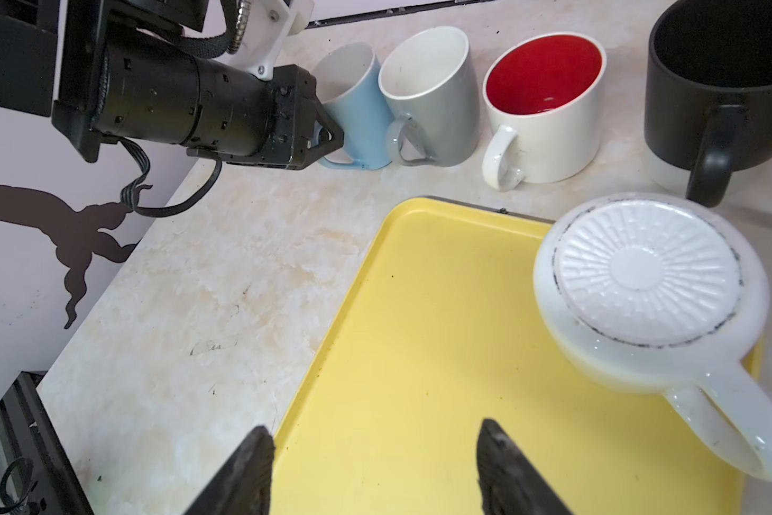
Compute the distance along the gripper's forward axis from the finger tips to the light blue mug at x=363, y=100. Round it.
around 29 centimetres
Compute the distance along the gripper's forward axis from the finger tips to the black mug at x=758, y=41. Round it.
around 18 centimetres
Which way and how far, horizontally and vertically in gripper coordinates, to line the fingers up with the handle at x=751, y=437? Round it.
right 15 centimetres and down 4 centimetres
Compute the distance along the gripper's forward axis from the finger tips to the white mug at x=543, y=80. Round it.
around 26 centimetres
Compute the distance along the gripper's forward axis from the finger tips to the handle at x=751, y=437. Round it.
around 3 centimetres
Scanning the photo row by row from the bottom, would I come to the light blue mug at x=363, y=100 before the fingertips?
no
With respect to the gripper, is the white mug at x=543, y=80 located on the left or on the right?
right
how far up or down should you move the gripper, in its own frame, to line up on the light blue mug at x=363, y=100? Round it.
up 5 centimetres
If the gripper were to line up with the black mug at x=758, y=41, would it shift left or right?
right
